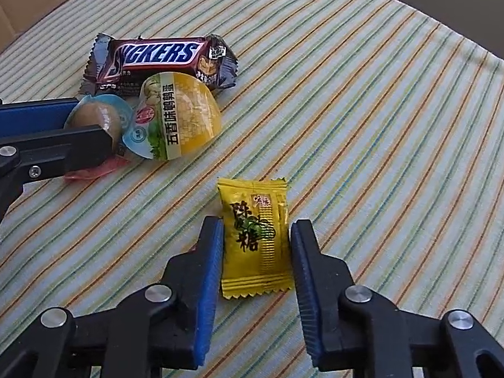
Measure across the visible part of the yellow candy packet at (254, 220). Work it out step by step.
True span ≈ 4.2 cm
Edge pixels: (253, 180), (257, 294)
Apparent span = √((257 - 253)² + (294 - 180)²) = 114 px
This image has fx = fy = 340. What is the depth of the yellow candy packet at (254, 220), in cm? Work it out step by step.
Distance from the camera = focal length × true span / apparent span = 340 × 4.2 / 114 = 12.5 cm
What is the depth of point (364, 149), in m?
0.148
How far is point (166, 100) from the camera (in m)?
0.145
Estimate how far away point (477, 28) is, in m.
0.452
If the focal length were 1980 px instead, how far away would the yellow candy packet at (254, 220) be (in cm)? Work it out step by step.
Distance from the camera = focal length × true span / apparent span = 1980 × 4.2 / 114 = 72.9 cm
